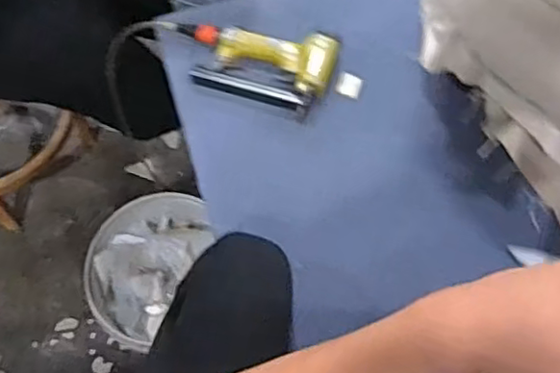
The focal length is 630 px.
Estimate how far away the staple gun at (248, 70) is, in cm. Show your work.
Opposite edges: (175, 30), (341, 43)
Actual size ≈ 24.4 cm
Apparent size = √((341 − 175)² + (43 − 30)²) = 167 px
Distance from the camera = focal length × actual size / apparent size = 630 × 24.4 / 167 = 92.0 cm
